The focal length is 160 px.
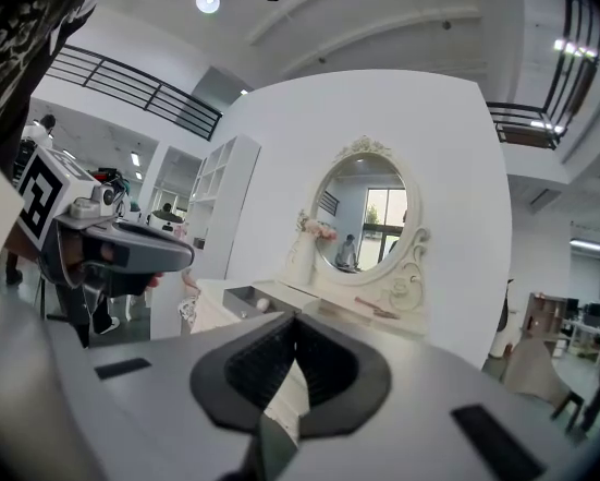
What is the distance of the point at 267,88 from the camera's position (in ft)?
5.844

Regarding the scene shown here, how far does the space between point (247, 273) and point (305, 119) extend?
123.2 cm

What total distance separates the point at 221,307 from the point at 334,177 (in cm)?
79.4

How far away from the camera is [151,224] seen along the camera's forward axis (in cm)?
199.2

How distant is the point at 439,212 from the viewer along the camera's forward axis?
49.6cm

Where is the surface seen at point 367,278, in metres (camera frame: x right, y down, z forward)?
(0.265, 0.151, 0.614)

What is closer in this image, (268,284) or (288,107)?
(268,284)

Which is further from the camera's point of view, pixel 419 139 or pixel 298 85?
pixel 298 85

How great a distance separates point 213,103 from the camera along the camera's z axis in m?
2.766

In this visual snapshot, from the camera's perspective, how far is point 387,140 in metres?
0.650

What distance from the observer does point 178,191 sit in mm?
2886

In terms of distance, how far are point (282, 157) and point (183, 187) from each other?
2.954m

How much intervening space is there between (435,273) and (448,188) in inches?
12.78

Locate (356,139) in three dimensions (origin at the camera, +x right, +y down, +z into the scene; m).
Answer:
(0.300, -0.535, 0.760)

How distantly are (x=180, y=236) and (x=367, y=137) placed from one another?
2069 mm

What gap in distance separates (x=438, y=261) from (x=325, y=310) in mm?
450

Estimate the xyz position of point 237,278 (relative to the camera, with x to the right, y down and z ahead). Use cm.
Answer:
(-49.1, 30.4, 124.9)

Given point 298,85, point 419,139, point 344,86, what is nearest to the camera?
point 419,139

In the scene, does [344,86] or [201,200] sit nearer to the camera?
[344,86]

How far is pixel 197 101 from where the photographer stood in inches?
96.06

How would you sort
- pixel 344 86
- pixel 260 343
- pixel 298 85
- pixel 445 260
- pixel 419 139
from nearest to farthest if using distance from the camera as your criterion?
1. pixel 260 343
2. pixel 445 260
3. pixel 419 139
4. pixel 344 86
5. pixel 298 85

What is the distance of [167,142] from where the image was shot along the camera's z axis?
224.5cm

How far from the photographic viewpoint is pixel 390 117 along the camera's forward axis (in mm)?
648
